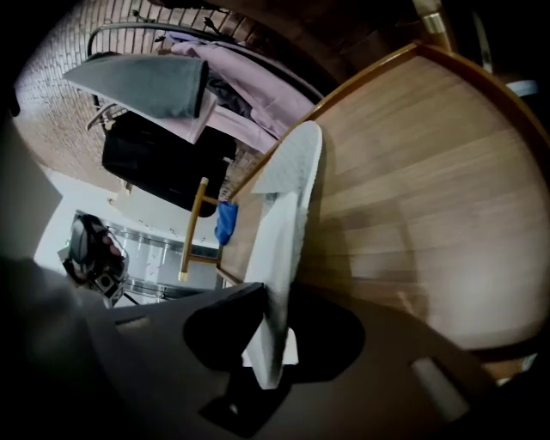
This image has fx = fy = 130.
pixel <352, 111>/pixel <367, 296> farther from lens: Pixel <352, 111>.
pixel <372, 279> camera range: 7.5 centimetres.
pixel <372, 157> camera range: 9.4 centimetres.
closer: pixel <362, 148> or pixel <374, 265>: Pixel <374, 265>.
